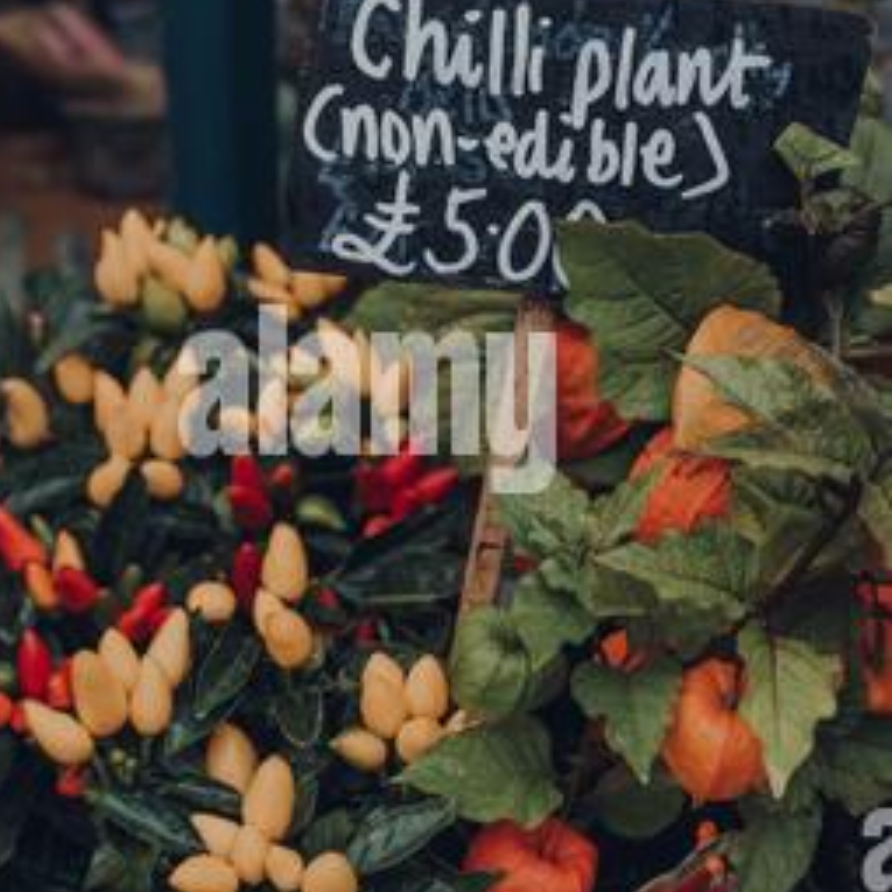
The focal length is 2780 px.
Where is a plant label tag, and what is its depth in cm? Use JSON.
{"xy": [547, 117], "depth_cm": 87.9}
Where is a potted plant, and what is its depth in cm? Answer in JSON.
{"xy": [229, 690], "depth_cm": 91.5}
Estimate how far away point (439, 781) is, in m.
0.87
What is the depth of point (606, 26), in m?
0.87
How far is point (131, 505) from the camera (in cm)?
97.8
